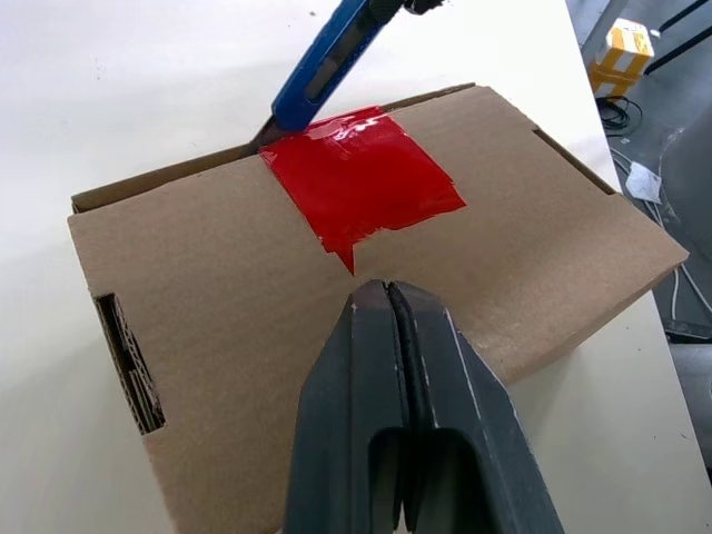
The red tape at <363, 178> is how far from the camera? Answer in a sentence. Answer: The red tape at <363, 178> has a depth from the camera of 5.4 in.
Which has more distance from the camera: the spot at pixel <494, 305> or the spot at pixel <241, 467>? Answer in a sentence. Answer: Measured from the camera, the farther of the spot at pixel <241, 467> and the spot at pixel <494, 305> is the spot at pixel <494, 305>.
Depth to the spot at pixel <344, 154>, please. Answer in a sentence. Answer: The spot at pixel <344, 154> is at a depth of 5.7 in.
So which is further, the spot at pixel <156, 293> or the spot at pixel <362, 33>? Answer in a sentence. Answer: Of the spot at pixel <156, 293> and the spot at pixel <362, 33>, the one with the larger depth is the spot at pixel <362, 33>.
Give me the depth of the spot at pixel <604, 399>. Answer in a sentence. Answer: Judging by eye, the spot at pixel <604, 399> is 6.2 in from the camera.
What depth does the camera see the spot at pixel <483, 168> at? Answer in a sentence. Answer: From the lens, the spot at pixel <483, 168> is about 5.7 in away.
